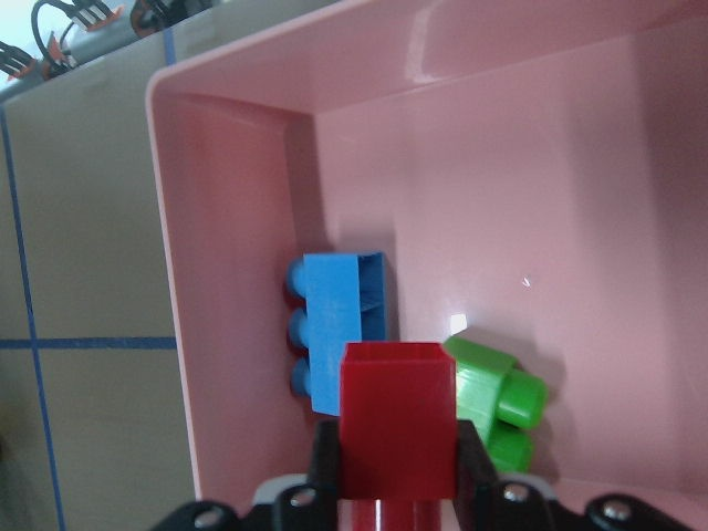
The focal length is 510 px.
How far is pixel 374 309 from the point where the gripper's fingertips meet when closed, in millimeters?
149

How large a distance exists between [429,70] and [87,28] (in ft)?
1.350

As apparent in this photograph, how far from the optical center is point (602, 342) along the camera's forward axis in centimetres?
26.0

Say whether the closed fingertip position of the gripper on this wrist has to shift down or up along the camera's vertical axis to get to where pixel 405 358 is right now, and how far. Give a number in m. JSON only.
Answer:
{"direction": "up", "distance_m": 0.032}

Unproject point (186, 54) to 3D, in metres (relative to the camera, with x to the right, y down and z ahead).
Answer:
(-0.129, -0.154, 0.379)

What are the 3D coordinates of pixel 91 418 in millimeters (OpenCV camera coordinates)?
(-252, 147, 478)

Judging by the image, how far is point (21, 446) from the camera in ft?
1.782

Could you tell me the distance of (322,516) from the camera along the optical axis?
106mm

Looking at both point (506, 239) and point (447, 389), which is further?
point (506, 239)

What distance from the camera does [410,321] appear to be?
0.309m

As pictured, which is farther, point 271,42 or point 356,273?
point 356,273

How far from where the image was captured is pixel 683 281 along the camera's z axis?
0.788 feet

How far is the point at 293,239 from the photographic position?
0.341 meters

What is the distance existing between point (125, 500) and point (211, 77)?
39.8 cm

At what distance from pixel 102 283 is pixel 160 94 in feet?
0.823

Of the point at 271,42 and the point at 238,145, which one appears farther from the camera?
the point at 238,145

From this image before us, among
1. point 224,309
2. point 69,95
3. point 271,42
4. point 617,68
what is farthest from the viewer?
point 69,95

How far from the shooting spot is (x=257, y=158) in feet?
1.040

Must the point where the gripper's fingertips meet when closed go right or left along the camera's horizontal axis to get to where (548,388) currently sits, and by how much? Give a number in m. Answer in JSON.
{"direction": "right", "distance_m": 0.090}

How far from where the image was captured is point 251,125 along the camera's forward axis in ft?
1.035

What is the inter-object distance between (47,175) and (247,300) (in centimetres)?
30.3

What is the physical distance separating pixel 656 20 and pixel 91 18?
1.653 feet

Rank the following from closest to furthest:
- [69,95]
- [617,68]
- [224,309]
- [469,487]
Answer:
[469,487] → [617,68] → [224,309] → [69,95]

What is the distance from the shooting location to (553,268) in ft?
0.877

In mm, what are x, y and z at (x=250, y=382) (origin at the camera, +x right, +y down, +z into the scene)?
(-64, 70, 298)

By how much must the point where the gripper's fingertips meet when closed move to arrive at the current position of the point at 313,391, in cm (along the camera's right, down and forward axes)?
(-3.9, 1.8, 15.1)

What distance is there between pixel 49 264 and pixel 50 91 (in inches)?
6.33
